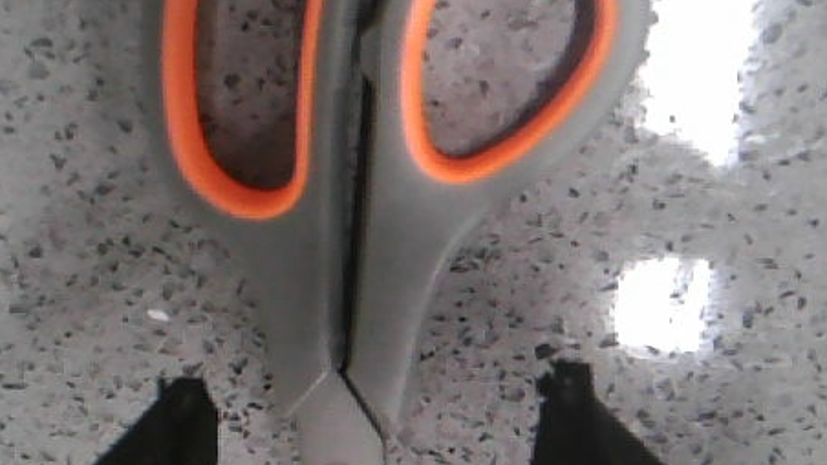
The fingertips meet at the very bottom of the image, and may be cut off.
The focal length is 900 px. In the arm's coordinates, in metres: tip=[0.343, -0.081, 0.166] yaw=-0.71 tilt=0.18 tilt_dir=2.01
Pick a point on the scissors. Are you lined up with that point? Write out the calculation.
Scissors: at (343, 341)
Going straight down, the gripper lands at: (411, 315)
Offset right in the picture ≈ -0.013 m
Offset up in the picture ≈ -0.007 m
Picture right, in the arm's axes = (cos(yaw), sin(yaw)) = (cos(-0.71), sin(-0.71)) = (0.758, -0.652)
Picture up, in the arm's axes = (-sin(yaw), cos(yaw)) = (0.652, 0.758)
Move = offset right · picture right + offset up · picture up = -0.013 · (0.758, -0.652) + (-0.007) · (0.652, 0.758) = (-0.014, 0.003) m
Target = tip + move = (0.343, -0.081) + (-0.014, 0.003) = (0.329, -0.078) m
Length of the move = √((-0.014)² + 0.003²) = 0.014 m
Lined up (within 0.02 m)? 0.014 < 0.02, so yes
